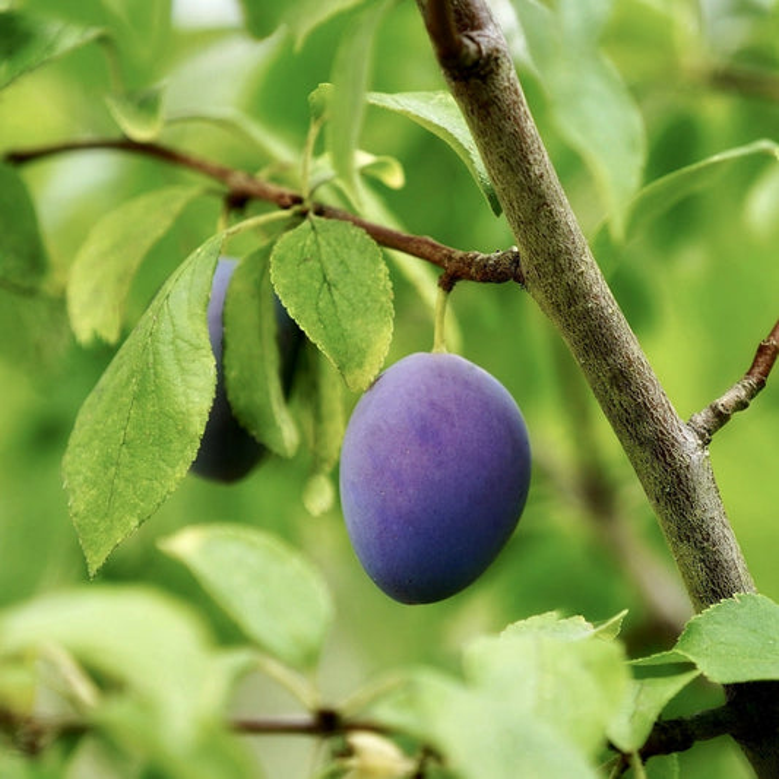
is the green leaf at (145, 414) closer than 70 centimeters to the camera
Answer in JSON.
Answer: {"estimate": true}
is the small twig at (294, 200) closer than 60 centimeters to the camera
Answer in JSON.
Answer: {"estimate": true}
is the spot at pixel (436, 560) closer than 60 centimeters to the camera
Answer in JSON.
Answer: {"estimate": true}
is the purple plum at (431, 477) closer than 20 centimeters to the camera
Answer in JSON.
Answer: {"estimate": false}
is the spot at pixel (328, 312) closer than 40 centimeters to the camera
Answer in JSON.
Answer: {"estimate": true}
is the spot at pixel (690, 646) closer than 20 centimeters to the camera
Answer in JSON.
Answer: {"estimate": false}
